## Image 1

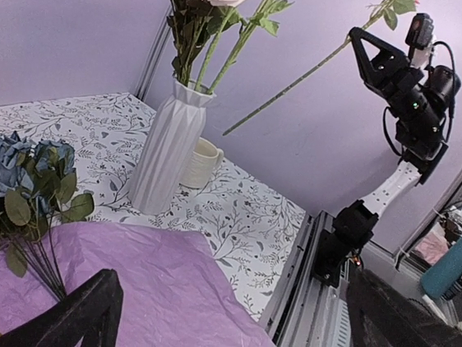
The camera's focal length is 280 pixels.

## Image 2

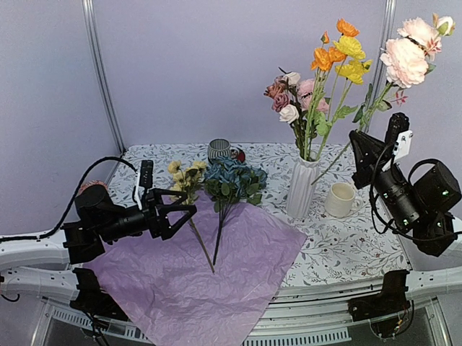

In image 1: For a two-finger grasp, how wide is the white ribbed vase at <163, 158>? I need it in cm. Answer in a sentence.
Measured across, the white ribbed vase at <163, 158> comes to 7.5 cm.
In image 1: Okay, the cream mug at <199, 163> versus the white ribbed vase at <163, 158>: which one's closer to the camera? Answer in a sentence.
When the cream mug at <199, 163> and the white ribbed vase at <163, 158> are compared by distance to the camera, the closer is the white ribbed vase.
